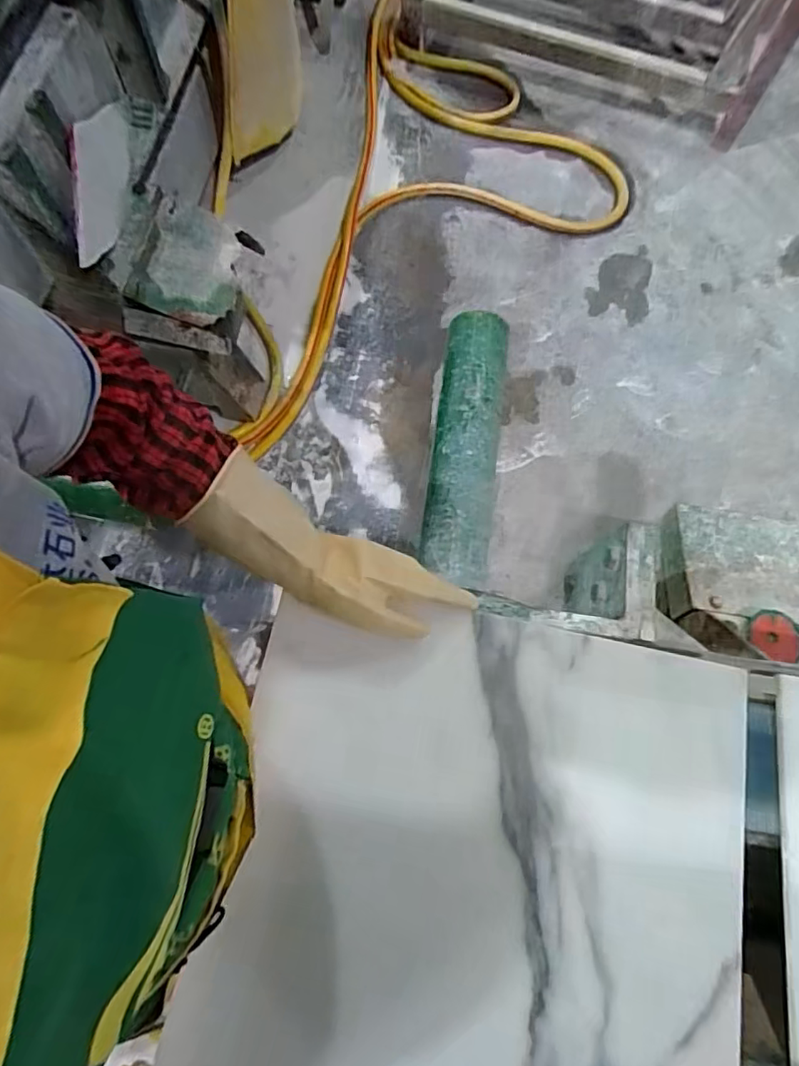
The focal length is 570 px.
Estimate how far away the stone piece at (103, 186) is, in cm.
102.5
